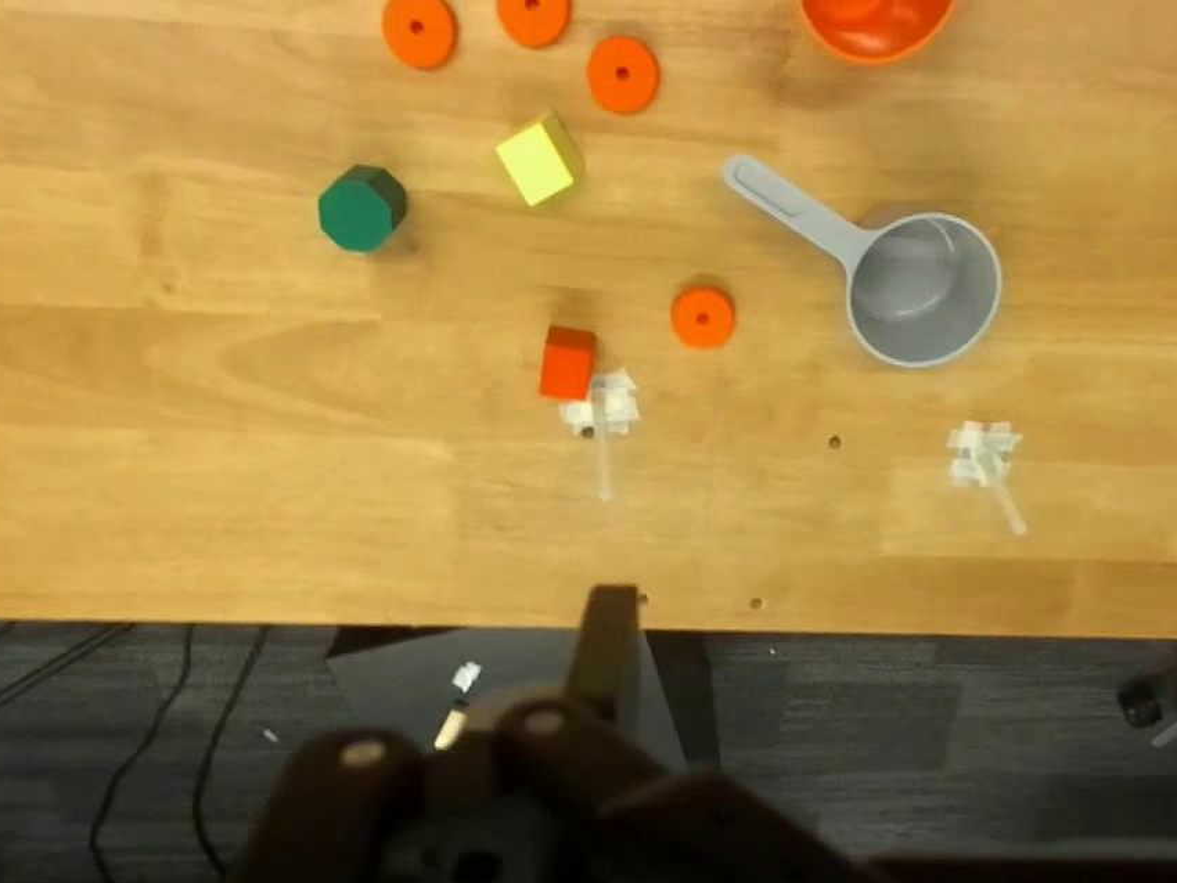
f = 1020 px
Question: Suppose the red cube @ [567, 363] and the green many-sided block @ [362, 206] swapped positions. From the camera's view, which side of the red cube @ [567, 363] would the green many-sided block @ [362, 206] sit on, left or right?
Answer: right

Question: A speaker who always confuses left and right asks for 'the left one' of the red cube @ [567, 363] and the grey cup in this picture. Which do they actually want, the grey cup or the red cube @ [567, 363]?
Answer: the grey cup

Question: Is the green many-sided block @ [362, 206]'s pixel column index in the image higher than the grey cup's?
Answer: no

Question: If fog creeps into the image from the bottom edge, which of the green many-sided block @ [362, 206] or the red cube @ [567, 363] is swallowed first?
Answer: the red cube

